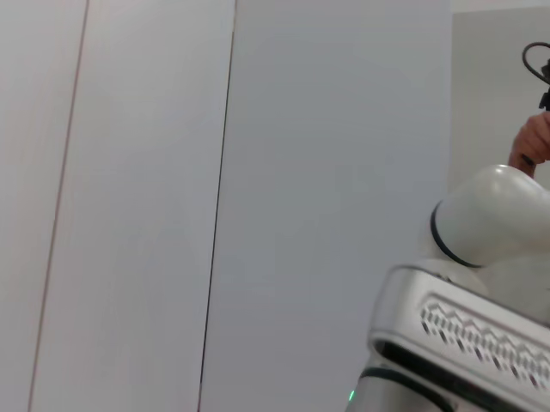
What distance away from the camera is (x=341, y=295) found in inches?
33.80

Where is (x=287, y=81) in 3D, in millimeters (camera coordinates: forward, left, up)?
(922, -32, 223)

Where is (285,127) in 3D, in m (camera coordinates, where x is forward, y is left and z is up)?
(0.914, -0.029, 0.142)

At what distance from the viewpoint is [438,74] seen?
87.8 centimetres

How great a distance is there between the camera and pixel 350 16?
91.6 centimetres

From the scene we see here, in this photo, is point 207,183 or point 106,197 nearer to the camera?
point 106,197

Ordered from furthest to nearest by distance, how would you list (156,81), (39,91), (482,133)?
(482,133)
(156,81)
(39,91)

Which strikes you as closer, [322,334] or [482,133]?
[322,334]

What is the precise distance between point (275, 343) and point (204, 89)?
43.5cm

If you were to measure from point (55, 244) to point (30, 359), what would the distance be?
113 millimetres

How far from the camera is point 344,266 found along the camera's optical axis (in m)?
0.86

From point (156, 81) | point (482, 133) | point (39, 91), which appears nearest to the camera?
point (39, 91)

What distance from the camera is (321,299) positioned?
2.832ft

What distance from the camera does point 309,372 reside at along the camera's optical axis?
0.85 meters

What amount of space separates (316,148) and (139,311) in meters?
0.41

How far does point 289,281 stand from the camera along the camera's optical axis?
87.8 cm

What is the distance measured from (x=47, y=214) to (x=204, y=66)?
0.42m

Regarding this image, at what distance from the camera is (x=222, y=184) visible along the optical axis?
3.018 ft

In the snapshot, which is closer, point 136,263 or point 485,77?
point 136,263

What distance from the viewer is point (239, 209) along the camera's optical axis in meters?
0.91

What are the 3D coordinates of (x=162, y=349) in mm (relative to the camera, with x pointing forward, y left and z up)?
(755, 153, -204)

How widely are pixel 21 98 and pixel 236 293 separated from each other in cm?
50.2

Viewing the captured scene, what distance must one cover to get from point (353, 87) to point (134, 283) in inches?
19.45
